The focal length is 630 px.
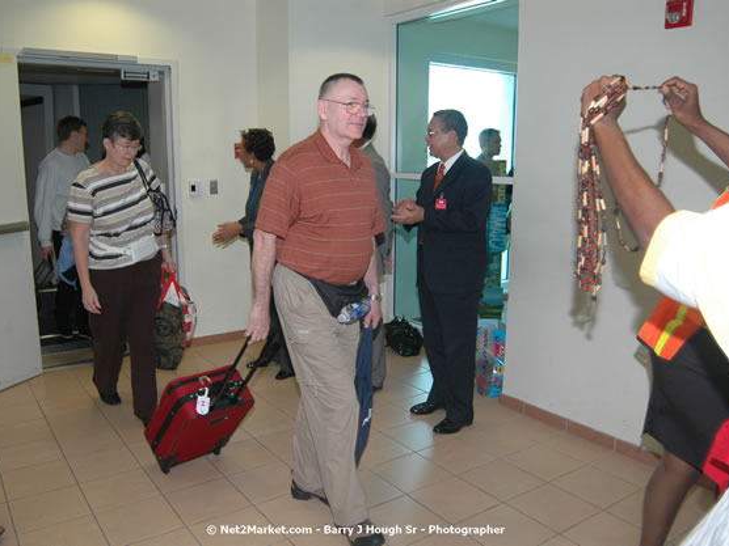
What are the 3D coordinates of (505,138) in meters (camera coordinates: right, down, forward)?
(0.98, -0.93, 4.39)

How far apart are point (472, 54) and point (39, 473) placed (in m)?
3.78

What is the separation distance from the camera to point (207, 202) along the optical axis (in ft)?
16.1

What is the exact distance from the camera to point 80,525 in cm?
249

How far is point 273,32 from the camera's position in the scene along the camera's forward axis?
4.70 meters

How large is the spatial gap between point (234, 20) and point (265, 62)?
0.40m

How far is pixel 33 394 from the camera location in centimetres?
392

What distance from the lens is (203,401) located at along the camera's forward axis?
9.02 ft

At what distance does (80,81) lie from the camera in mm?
6717

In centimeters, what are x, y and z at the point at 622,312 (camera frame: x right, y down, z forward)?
(125, 19, 307)

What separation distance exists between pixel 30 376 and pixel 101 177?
1782 mm

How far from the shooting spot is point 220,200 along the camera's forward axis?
16.3 ft

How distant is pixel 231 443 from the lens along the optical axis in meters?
3.28

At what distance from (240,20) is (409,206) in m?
2.49

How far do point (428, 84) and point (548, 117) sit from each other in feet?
5.86

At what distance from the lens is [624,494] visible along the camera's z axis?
2.78 m

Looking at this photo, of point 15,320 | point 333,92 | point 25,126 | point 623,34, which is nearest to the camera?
point 333,92

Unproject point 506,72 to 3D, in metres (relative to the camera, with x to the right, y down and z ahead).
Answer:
(0.97, -1.37, 4.33)

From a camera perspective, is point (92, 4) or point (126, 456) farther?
point (92, 4)

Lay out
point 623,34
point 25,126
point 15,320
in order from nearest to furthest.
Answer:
1. point 623,34
2. point 15,320
3. point 25,126

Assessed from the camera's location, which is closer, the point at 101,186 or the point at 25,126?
the point at 101,186

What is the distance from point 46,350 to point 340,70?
307cm
